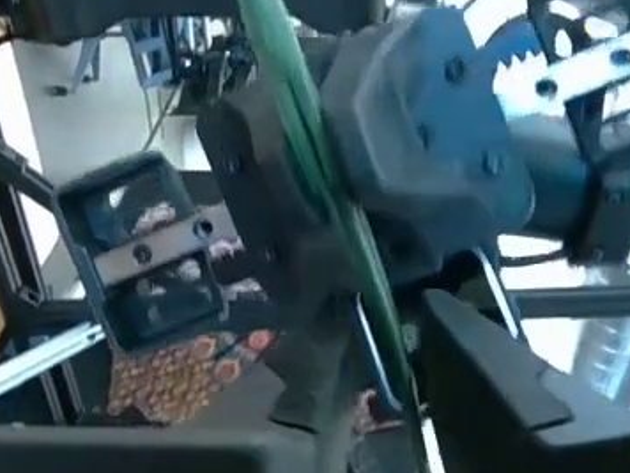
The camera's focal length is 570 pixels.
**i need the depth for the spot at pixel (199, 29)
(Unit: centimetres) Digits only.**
165.9

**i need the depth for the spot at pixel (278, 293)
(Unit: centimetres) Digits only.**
15.5

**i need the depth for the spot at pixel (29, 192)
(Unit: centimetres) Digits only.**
57.9

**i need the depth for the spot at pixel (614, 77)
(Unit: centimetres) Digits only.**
14.5

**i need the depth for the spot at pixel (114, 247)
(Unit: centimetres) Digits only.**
18.0

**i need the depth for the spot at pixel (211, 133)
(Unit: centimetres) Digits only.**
15.1

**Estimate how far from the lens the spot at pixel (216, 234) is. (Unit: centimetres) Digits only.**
17.1

